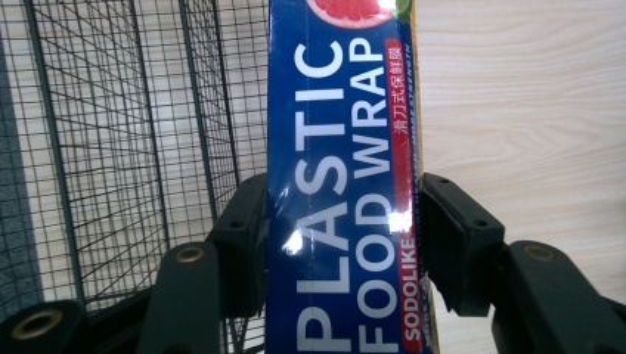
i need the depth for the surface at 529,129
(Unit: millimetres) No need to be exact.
362
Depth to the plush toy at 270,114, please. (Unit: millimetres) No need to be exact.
Plush toy not visible
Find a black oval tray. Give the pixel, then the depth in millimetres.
Not found
